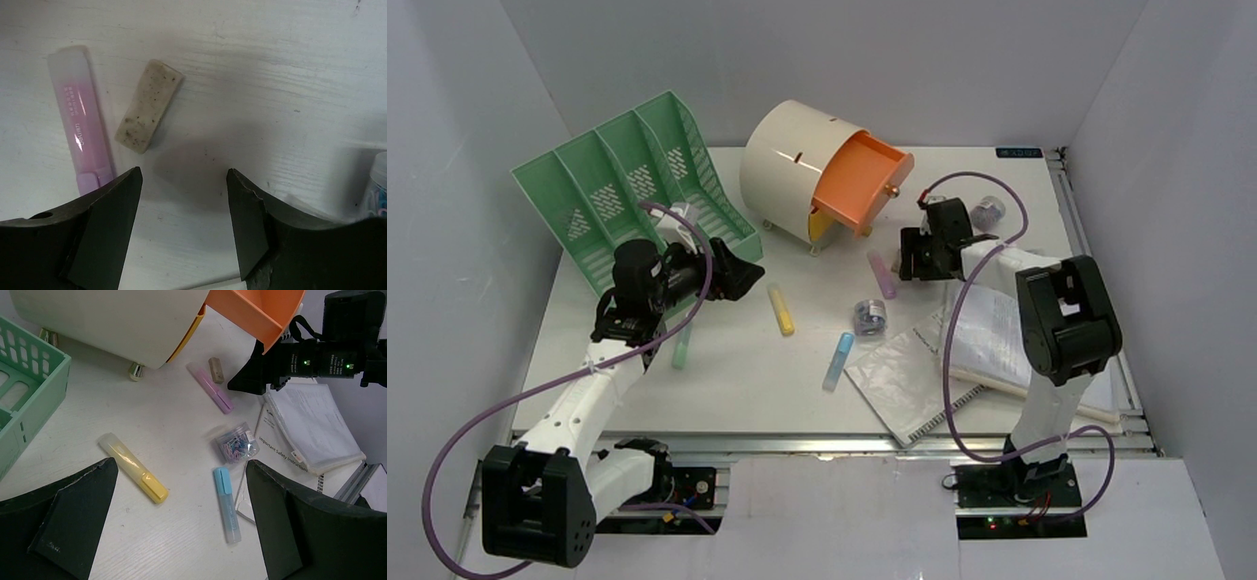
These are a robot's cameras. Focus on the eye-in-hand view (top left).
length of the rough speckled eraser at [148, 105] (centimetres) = 5.4
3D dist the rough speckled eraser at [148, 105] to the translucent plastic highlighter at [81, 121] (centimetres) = 4.3
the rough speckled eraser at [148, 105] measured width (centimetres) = 2.0
